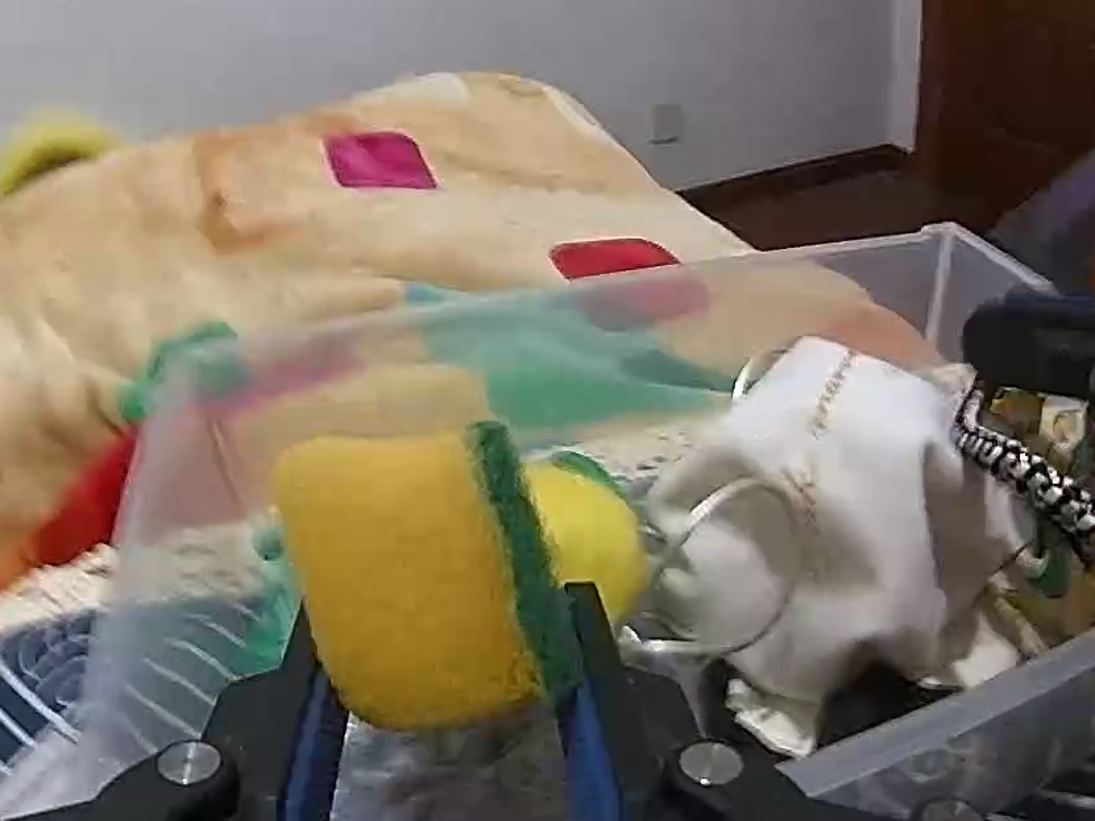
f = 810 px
Input: How wide should I open the fingers to get around the sponge? (in inches)
Output: 1.3
Input: The sponge is how far from the camera? (in inches)
Output: 4.0
Input: What is the depth value of the white cloth bag? (in inches)
Output: 5.3
